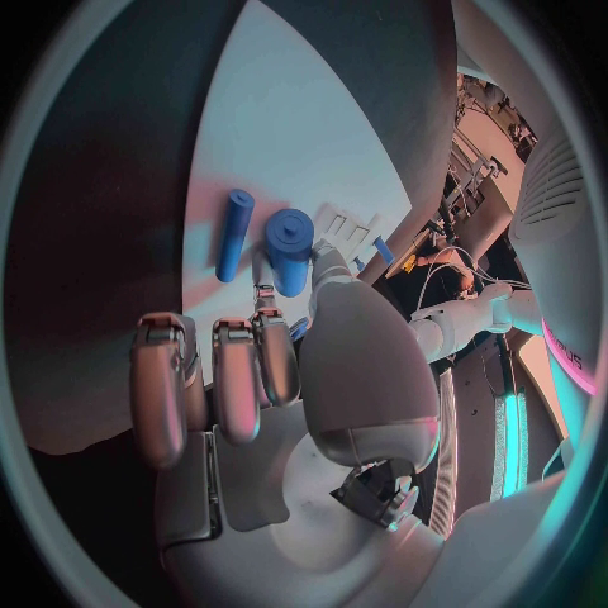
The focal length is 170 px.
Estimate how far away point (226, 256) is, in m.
0.09
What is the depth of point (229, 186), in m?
0.08
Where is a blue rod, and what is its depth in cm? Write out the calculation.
Position in the image: (233, 233)
Opposite edges: (224, 283), (243, 192)
Apparent size = √((243 - 224)² + (283 - 192)²) = 93 px
True size ≈ 4.9 cm
Depth = focal length · true size / apparent size = 170 · 4.9 / 93 = 9.0 cm
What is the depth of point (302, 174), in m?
0.10
